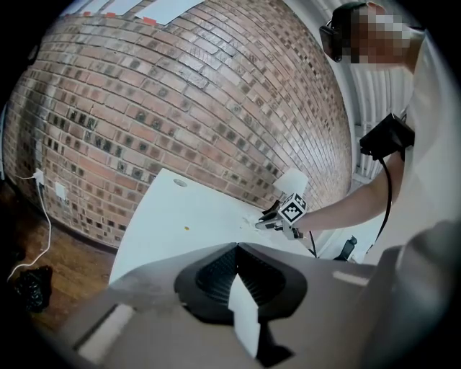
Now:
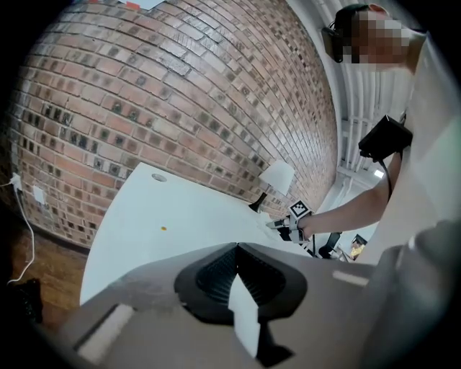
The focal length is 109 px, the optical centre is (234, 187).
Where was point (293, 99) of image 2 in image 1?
[305, 107]
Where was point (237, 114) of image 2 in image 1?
[252, 124]
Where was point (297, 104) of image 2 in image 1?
[310, 112]
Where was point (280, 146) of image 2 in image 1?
[294, 154]
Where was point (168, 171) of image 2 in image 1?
[187, 177]
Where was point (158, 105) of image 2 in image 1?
[180, 116]
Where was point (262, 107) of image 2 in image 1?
[276, 117]
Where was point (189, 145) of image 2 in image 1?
[208, 153]
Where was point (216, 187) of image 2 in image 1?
[231, 193]
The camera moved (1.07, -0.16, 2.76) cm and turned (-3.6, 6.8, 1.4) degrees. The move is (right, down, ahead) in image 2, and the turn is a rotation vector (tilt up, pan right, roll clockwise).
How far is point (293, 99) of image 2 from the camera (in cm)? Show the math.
Match in image 1: (305, 107)
Lens distortion: too large to triangulate
Depth by eye ~ 60.1 cm
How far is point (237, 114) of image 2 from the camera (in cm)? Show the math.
Match in image 1: (252, 124)
Lens distortion: too large to triangulate
Depth by eye ~ 48.8 cm
